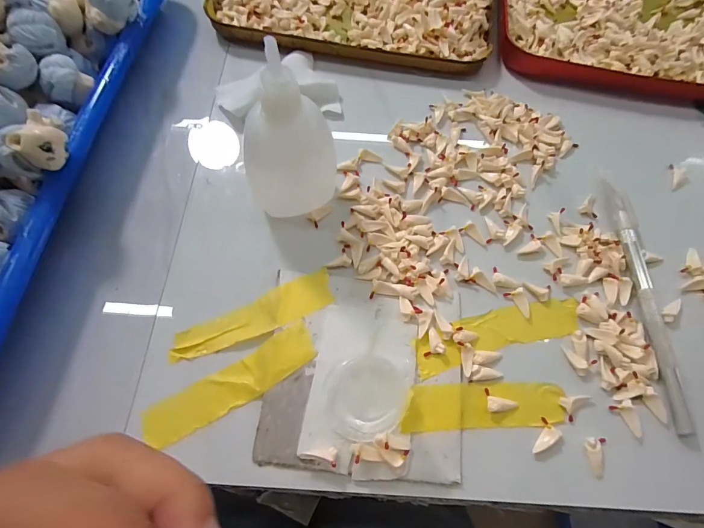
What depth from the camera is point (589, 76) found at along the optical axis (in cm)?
25.3

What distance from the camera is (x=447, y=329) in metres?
0.180

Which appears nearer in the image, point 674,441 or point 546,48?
point 674,441

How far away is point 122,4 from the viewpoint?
206 mm

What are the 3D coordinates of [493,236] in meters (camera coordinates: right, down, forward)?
(0.080, -0.015, 0.205)

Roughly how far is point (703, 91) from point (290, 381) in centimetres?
33.5

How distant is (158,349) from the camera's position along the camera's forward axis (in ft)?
0.583

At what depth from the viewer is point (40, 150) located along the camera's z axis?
0.162 metres

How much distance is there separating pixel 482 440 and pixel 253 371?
4.39 inches

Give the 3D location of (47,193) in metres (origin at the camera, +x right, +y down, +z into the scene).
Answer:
(-0.143, -0.033, 0.171)

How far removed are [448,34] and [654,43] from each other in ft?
0.471

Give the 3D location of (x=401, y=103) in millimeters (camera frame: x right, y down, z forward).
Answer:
(33, -108, 244)

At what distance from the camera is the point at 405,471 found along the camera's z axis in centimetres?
15.8

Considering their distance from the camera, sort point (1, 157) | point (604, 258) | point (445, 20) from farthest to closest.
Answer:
1. point (445, 20)
2. point (604, 258)
3. point (1, 157)

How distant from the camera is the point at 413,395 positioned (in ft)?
0.551

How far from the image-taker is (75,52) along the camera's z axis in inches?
8.27

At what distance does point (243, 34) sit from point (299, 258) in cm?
16.7

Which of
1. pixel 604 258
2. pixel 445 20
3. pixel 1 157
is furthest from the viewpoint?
pixel 445 20

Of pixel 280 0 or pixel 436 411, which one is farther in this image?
pixel 280 0

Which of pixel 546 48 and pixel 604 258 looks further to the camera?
pixel 546 48

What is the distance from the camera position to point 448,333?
0.179 metres

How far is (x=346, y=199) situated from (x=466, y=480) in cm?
15.2

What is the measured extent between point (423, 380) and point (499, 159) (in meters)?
0.141
